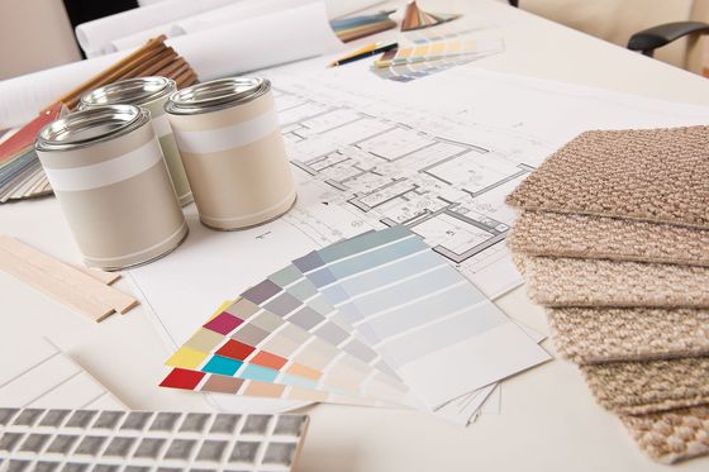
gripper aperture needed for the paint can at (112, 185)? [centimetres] 8.7
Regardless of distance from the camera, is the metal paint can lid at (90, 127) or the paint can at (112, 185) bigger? paint can
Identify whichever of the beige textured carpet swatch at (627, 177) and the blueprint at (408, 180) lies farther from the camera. blueprint
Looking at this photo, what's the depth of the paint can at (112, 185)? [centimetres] 65.0
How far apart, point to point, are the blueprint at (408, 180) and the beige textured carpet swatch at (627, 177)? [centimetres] 20.9
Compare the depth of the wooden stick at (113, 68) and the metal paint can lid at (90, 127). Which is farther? wooden stick
